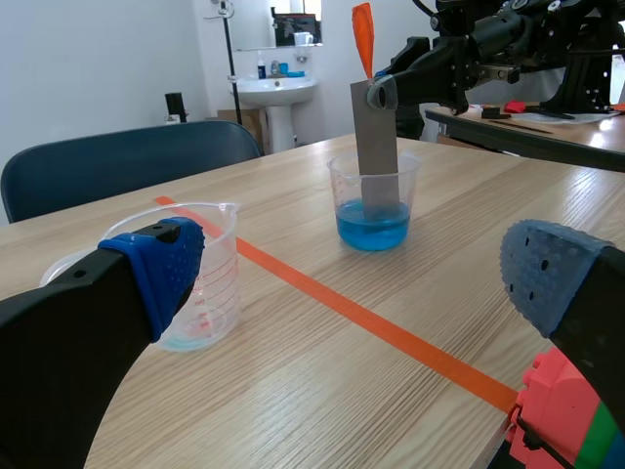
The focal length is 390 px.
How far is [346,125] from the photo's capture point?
2.439m

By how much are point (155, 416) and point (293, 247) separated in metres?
0.220

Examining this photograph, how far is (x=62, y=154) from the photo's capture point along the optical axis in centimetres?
61.3

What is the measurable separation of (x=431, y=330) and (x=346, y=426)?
104 millimetres

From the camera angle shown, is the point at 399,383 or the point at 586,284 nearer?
the point at 586,284

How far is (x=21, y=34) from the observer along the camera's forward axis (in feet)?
5.069

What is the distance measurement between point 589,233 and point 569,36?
0.199 metres

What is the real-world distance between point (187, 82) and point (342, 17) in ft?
3.109

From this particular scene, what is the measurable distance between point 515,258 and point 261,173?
0.585 metres

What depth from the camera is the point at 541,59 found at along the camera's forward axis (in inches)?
13.65

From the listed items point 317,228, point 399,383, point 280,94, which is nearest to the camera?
point 399,383

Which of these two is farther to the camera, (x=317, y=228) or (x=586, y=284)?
(x=317, y=228)

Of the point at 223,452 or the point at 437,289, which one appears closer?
the point at 223,452

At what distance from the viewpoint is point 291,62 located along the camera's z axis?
2.248 metres

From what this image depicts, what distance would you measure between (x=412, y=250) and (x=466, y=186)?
21.8 cm

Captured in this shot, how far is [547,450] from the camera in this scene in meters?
0.193

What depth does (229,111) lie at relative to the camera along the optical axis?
2248 millimetres

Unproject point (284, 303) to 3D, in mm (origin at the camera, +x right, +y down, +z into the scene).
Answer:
(-26, 52, 322)

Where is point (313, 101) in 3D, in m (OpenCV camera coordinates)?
(-0.012, -0.863, 2.356)

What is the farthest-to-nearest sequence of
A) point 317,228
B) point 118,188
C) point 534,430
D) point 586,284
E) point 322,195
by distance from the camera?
point 118,188 > point 322,195 > point 317,228 > point 534,430 > point 586,284

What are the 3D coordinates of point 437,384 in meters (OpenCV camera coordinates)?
(0.076, 0.089, 0.238)

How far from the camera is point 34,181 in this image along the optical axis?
59.2 centimetres

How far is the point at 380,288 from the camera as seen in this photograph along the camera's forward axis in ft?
1.098
